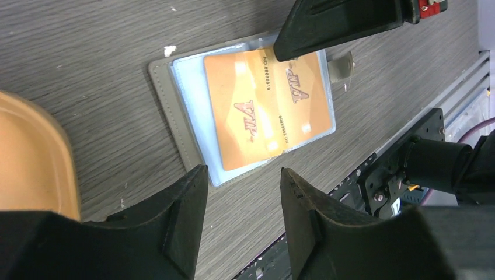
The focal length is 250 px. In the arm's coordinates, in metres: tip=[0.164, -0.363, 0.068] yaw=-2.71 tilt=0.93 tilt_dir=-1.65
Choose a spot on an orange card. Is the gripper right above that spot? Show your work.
Orange card: at (267, 91)
Spot straight below the gripper: (212, 161)
Error right in the picture ≈ 0.044 m
Error up in the picture ≈ 0.052 m
Picture right, in the arm's axes = (cos(yaw), sin(yaw)) = (cos(-2.71), sin(-2.71)) = (-0.908, -0.418)
Picture up, in the arm's axes = (-sin(yaw), cos(yaw)) = (0.418, -0.908)
Move = error right · picture right + error up · picture up = 0.044 · (-0.908, -0.418) + 0.052 · (0.418, -0.908) = (-0.018, -0.066) m
Target = tip + move = (0.164, -0.363) + (-0.018, -0.066) = (0.146, -0.429) m
Distance to move = √((-0.018)² + (-0.066)²) = 0.068 m
Lined up (within 0.02 m)? 0.068 ≥ 0.02, so no
